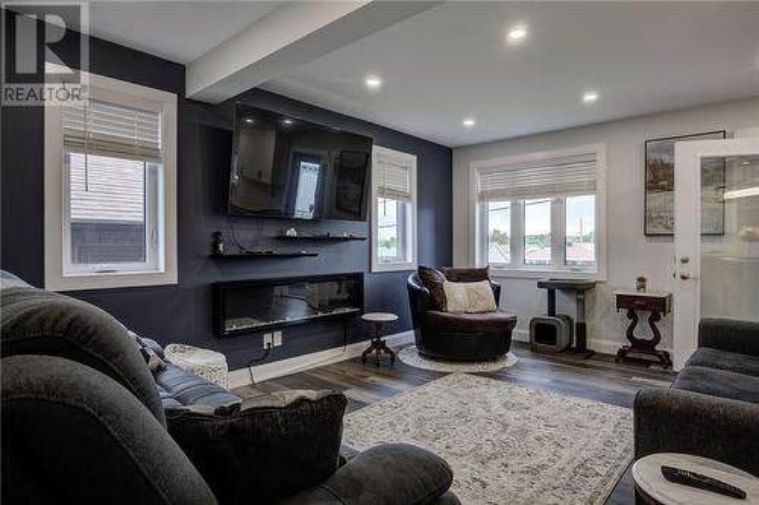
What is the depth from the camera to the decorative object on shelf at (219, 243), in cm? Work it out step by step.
Edge pixels: (217, 231), (218, 255)
Real span across the view: about 20.2 cm
Apparent span = sqrt((218 - 217)^2 + (255 - 231)^2) = 24 px
Focal length: about 430 px
Distance = focal length * real span / apparent span = 430 * 20.2 / 24 = 361.9 cm
